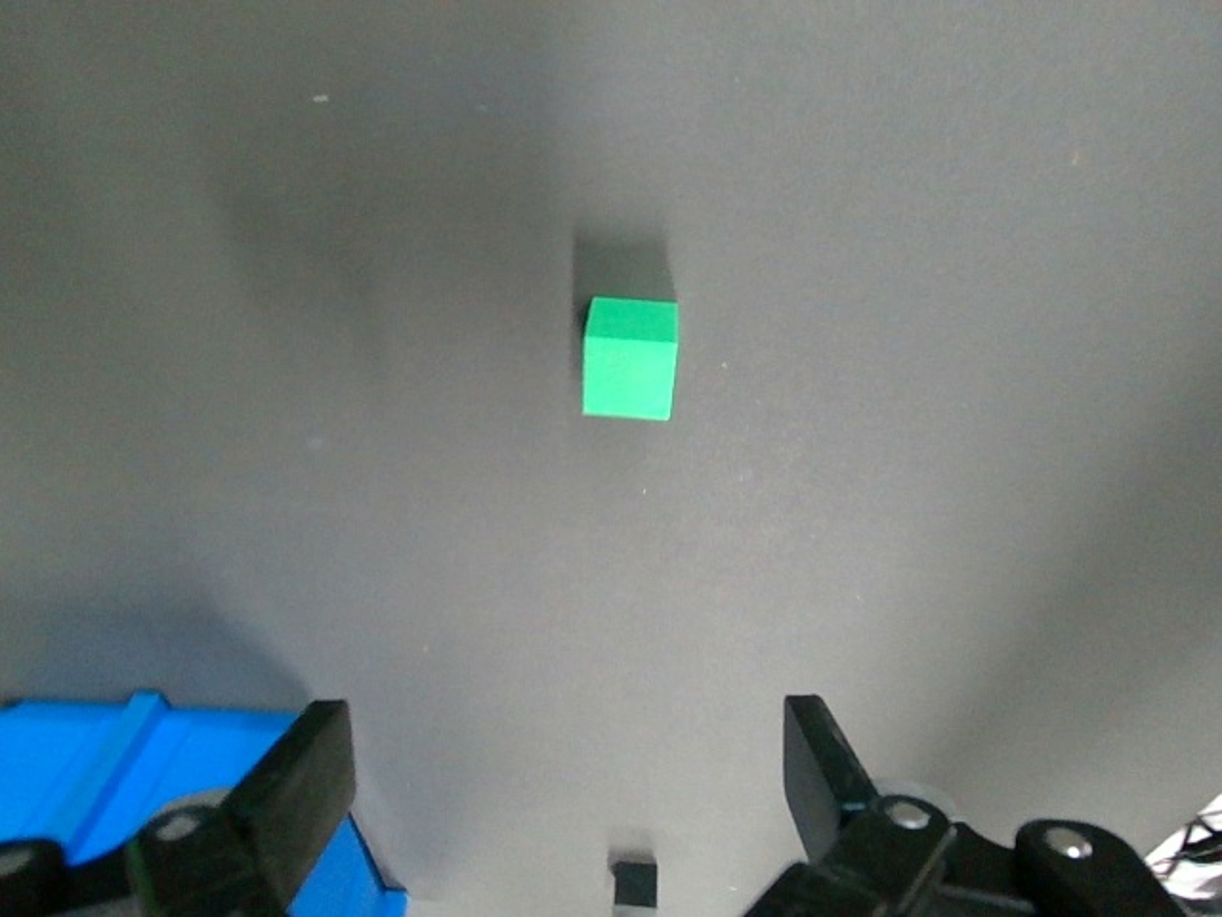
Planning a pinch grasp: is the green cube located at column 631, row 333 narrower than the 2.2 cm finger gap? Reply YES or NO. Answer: NO
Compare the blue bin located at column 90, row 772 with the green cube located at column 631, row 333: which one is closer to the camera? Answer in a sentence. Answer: The green cube is closer to the camera.
